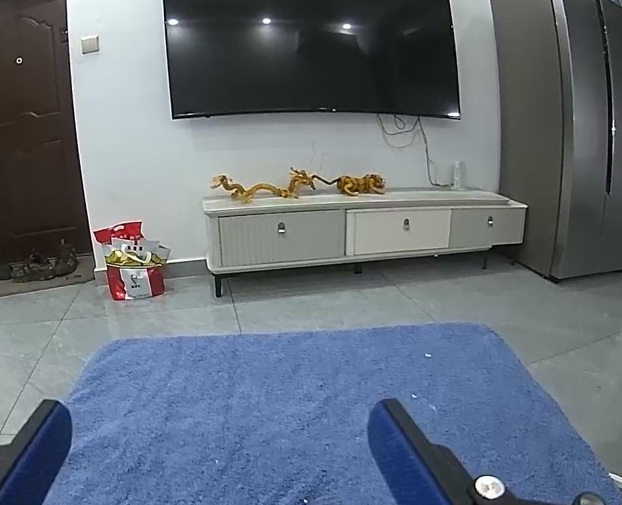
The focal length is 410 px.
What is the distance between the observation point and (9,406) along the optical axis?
991 mm

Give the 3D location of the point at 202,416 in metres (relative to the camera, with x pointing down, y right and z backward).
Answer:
(0.178, -0.113, -0.406)

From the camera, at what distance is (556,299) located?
185.4cm

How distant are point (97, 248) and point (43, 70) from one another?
136.2 centimetres

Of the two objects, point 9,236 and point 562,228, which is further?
point 9,236

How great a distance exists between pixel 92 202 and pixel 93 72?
66.9 centimetres

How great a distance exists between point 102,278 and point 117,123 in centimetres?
81.9

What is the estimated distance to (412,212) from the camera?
200.0 centimetres

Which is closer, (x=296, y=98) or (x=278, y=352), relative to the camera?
(x=278, y=352)

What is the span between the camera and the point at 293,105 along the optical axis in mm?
1913

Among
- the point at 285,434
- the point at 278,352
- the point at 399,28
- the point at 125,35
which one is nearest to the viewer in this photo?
the point at 285,434

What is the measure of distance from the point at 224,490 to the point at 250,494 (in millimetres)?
24

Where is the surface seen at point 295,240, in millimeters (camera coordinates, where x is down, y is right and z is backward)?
(-56, -72, -1864)

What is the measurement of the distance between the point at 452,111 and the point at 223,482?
2274 millimetres

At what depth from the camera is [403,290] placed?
6.356ft

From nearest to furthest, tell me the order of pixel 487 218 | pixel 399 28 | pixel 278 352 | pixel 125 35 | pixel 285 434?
pixel 285 434 → pixel 278 352 → pixel 125 35 → pixel 399 28 → pixel 487 218

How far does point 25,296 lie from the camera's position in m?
1.82

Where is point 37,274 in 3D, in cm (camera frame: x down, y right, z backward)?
(10.2, -158.3, -200.1)

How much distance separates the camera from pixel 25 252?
7.615 ft

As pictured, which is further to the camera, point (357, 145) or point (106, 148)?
point (357, 145)

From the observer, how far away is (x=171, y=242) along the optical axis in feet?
6.57

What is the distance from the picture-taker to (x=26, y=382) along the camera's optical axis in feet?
3.68

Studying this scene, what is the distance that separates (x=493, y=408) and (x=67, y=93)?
2728mm
